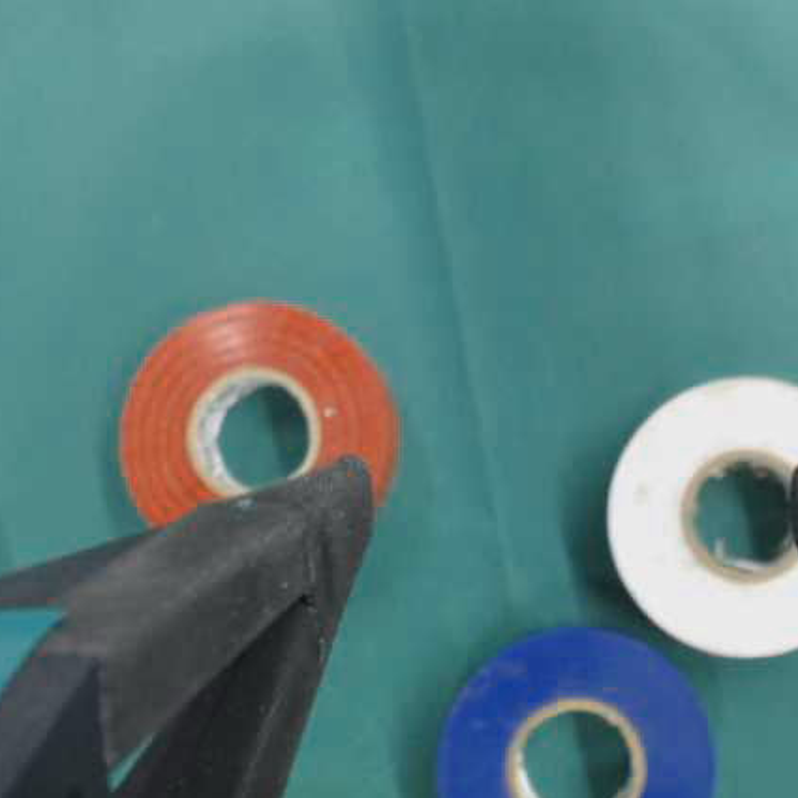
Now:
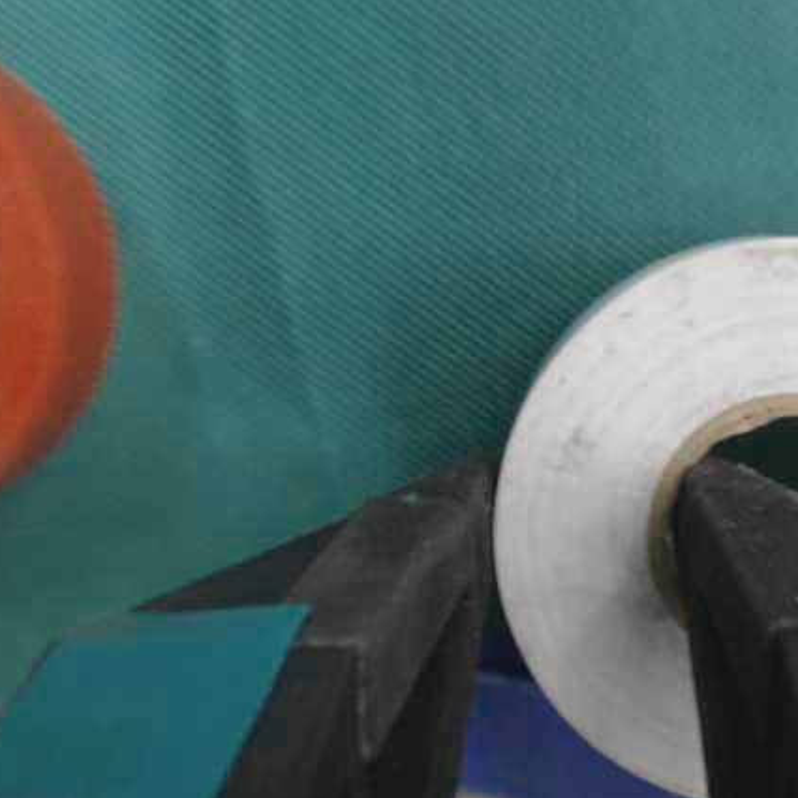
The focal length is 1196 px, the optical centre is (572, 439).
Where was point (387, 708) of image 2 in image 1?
on the gripper
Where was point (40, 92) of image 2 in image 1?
[367, 351]
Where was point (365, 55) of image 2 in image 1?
[530, 336]
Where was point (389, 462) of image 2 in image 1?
[534, 541]
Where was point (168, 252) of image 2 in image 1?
[425, 431]
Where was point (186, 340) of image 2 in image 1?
[432, 476]
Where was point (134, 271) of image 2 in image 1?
[407, 440]
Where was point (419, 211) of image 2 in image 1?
[554, 412]
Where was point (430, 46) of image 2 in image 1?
[562, 332]
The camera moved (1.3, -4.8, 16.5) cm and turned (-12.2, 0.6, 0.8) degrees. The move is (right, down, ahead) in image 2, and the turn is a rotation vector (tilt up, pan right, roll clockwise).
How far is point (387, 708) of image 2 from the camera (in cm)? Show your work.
In image 1: it moves with the camera, so can't triangulate
Depth by eye ≈ 10.3 cm
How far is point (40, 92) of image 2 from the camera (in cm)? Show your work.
In image 1: (367, 351)
Lens distortion: small
Corrected for the turn = (367, 351) rotated by (12.2, -0.6, -0.8) degrees = (343, 90)
Shift in x = 343 - 40 = 303 px
Pixels from centre = 343 - 572 = -229 px
Depth = (focal length * move right - pixels from centre * move ahead) / shift = (1196 * 1.3 - (-229) * 16.5) / 303 = (1554.8 - (-3778.5)) / 303 = 5333.3 / 303 = 17.6 cm
